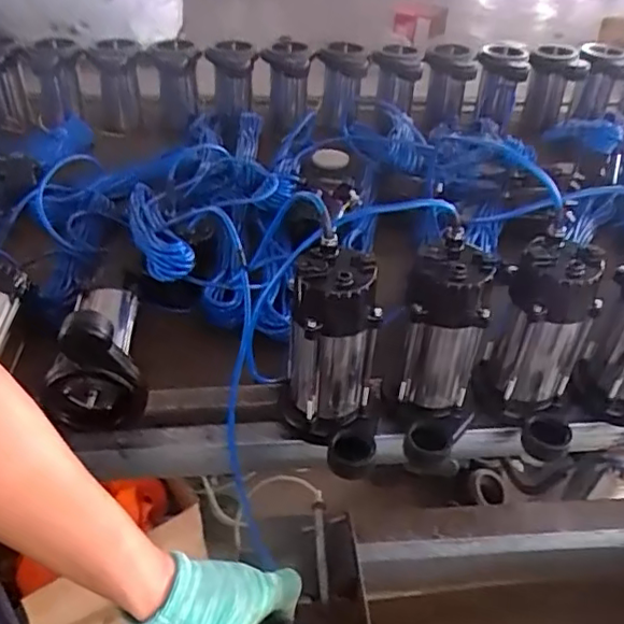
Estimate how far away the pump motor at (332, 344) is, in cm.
72.9
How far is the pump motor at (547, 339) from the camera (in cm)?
76.7
